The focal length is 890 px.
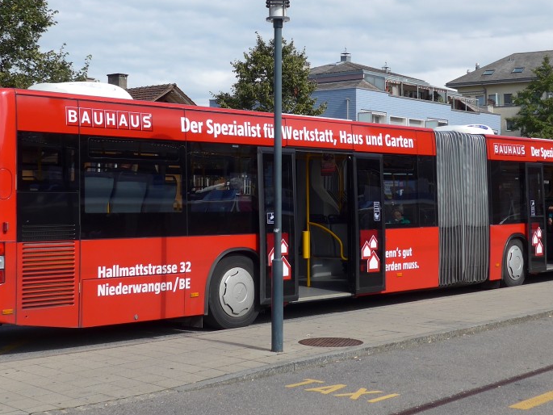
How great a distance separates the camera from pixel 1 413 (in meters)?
7.07

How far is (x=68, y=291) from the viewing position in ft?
32.5

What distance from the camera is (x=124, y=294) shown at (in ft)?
34.2

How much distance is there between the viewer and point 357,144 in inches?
548

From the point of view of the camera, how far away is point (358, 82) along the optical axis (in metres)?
52.5

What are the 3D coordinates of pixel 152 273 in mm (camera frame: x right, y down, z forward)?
(-1486, 783, 10718)

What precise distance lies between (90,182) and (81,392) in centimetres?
304

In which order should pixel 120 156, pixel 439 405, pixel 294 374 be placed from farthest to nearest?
pixel 120 156 → pixel 294 374 → pixel 439 405

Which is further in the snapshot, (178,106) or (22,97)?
(178,106)

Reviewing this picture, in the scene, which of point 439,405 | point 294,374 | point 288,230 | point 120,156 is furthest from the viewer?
point 288,230

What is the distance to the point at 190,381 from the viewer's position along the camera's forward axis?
8.27 meters

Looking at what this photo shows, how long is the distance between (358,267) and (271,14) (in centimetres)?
524

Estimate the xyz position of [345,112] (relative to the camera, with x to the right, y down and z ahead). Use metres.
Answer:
(3.77, -5.15, 48.18)

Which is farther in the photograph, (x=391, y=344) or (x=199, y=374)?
(x=391, y=344)

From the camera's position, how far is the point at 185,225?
438 inches

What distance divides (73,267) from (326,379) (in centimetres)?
319

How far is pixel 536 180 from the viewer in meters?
18.0

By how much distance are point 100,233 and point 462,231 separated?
781 cm

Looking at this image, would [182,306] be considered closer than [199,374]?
No

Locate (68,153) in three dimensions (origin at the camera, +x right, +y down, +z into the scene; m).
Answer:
(-2.34, -0.61, 9.98)

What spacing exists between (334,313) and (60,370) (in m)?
5.50

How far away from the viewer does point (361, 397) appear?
7.80 meters

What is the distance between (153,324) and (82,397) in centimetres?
491
